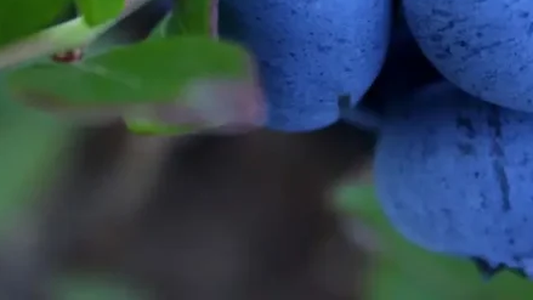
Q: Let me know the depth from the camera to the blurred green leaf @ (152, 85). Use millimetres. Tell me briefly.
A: Somewhere near 86 mm.
